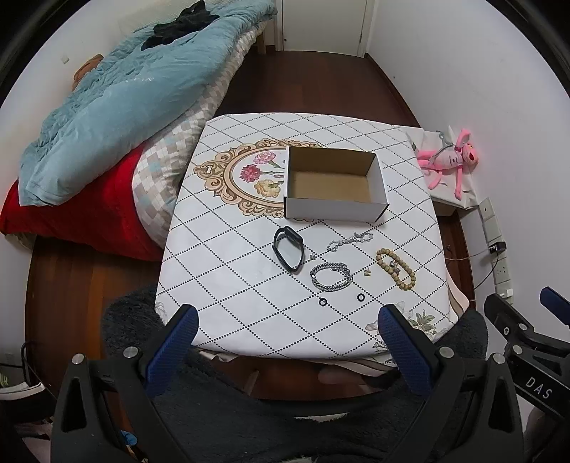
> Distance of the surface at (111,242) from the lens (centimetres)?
It's about 54.8 cm away.
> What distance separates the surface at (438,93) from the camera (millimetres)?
It's 778 mm away.
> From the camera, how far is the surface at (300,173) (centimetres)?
Looks like 44.3 cm.
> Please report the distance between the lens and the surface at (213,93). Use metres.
Approximately 0.596 m.
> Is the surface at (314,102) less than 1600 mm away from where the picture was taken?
yes
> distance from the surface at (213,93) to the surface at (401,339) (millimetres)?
I'd say 815 mm.
